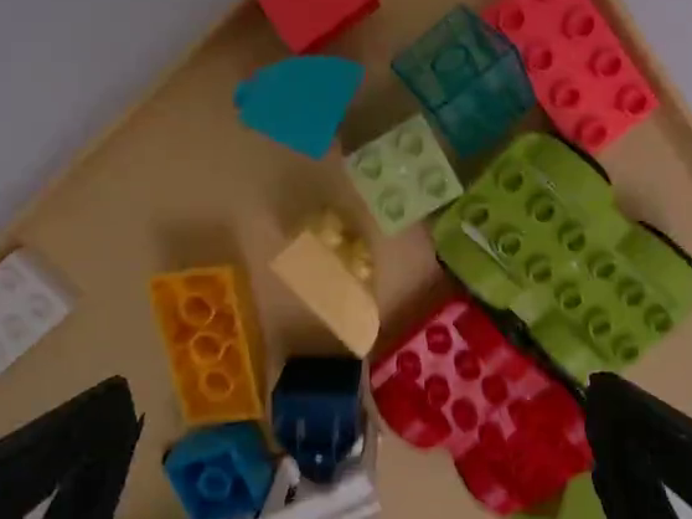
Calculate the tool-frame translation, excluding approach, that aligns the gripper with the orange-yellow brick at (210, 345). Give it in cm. The gripper should go 5.9cm to the left and 5.3cm down.
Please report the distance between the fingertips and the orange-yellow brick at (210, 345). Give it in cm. Approximately 11.2cm.
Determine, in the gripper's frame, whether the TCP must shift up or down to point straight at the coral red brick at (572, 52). In the tool frame, pointing straight at the coral red brick at (572, 52) requires the gripper to move up.
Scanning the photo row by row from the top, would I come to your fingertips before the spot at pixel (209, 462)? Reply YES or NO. YES.
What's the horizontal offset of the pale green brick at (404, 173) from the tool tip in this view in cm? 1.6cm to the right, approximately.
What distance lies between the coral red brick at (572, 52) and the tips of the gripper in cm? Close to 13.7cm.
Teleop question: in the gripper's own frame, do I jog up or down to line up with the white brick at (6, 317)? In gripper coordinates, pointing straight at the white brick at (6, 317) requires the gripper to move down.
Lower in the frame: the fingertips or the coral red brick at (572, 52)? In the frame, the fingertips appear lower than the coral red brick at (572, 52).
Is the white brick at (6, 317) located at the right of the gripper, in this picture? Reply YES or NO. NO
